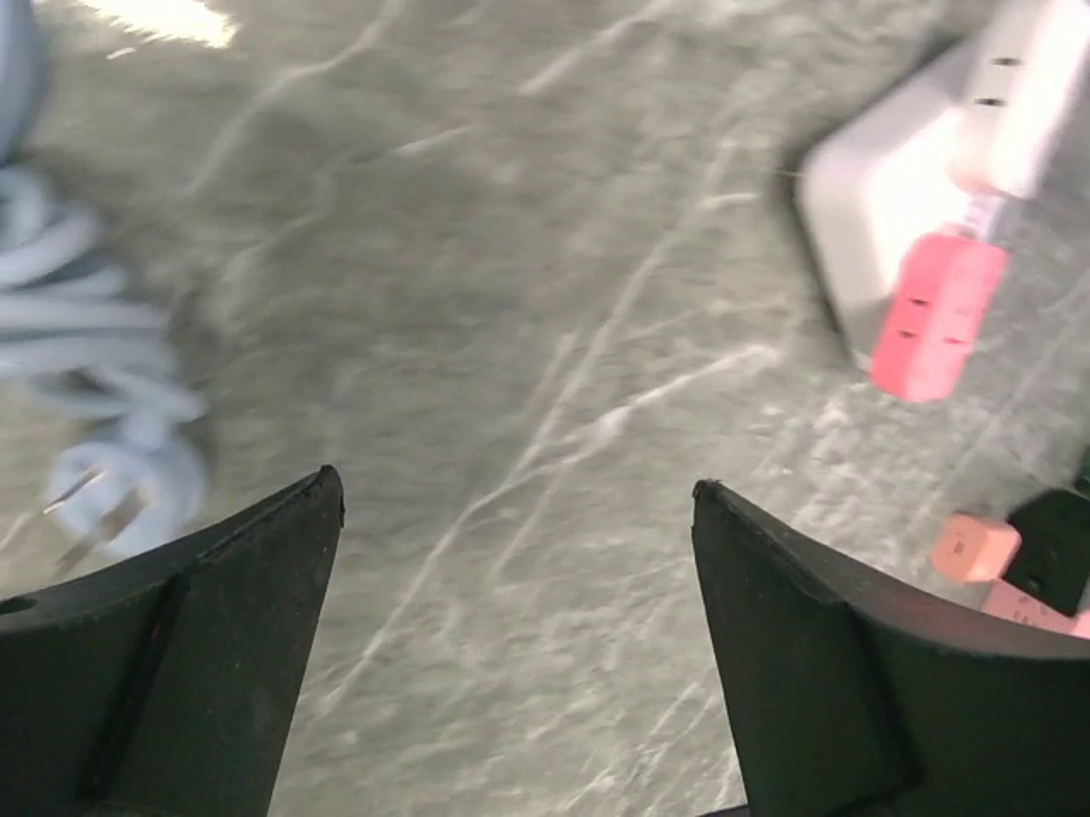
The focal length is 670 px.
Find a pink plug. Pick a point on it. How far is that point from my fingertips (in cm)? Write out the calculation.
Where the fingertips would meet: at (516, 492), depth ≈ 14.9 cm
Pink plug: at (951, 271), depth ≈ 24.6 cm
Ahead = object depth − fingertip depth = 24.6 − 14.9 = 9.7 cm
Right of the fingertips ≈ 15.8 cm
Down from the fingertips ≈ -7.0 cm
Total distance = √(ahead² + right² + down²) = √(9.7² + 15.8² + (-7.0)²) = 19.8 cm
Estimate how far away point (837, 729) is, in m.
0.076
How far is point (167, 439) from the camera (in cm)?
18.4
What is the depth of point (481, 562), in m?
0.275
